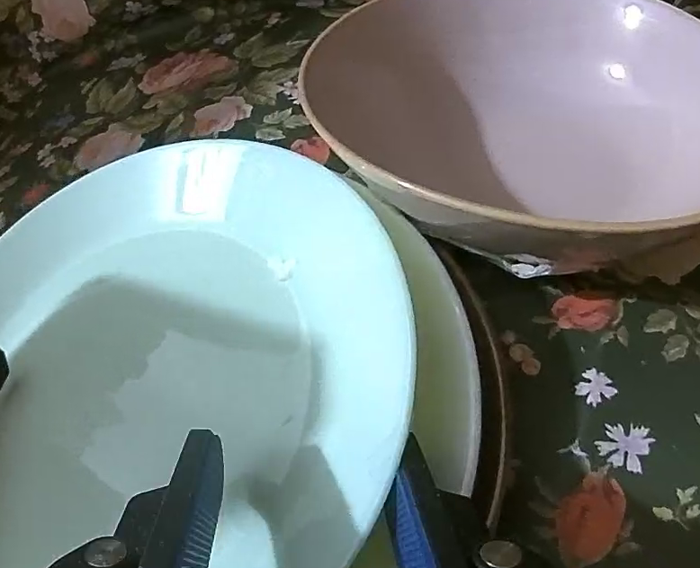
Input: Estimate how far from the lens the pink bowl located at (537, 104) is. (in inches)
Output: 8.3 in
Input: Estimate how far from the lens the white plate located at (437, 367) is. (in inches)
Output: 5.1 in
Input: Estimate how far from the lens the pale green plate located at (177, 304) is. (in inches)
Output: 6.3 in
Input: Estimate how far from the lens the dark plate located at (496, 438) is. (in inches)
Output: 4.9 in
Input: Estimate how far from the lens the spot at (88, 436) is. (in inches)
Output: 5.5 in
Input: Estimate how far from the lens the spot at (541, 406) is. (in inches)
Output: 5.7 in
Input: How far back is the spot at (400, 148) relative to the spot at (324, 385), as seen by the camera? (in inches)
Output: 2.3 in
